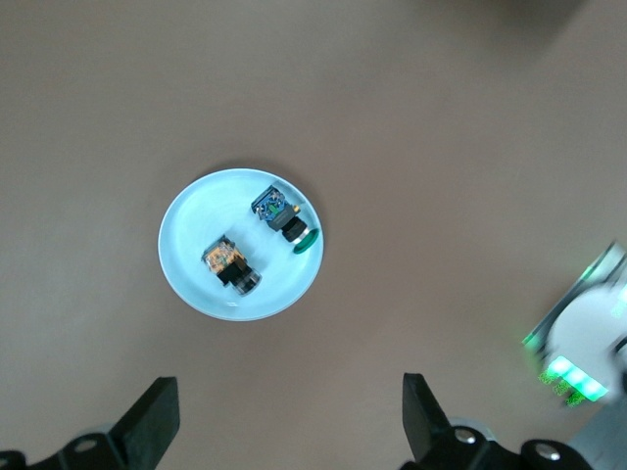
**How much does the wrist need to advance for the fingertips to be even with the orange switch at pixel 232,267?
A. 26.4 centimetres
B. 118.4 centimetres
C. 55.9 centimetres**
A.

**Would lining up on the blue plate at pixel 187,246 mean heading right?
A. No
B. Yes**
A.

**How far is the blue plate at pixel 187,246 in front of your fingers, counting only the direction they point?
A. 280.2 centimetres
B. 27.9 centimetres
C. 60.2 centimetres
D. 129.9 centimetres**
B.

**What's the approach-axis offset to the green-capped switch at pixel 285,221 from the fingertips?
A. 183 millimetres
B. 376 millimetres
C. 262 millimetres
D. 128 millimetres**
C.

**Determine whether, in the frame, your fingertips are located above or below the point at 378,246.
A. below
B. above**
A.

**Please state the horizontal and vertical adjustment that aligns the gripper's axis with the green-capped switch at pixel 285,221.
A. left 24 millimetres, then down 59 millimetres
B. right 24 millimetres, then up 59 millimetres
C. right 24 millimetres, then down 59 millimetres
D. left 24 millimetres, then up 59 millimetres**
D.

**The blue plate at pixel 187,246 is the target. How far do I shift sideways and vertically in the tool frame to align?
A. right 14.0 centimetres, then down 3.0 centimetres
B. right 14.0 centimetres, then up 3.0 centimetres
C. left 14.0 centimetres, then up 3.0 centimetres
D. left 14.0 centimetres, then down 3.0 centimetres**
C.

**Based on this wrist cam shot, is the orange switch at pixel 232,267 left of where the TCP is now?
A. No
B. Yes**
B.

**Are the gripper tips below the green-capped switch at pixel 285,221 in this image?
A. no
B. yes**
B.

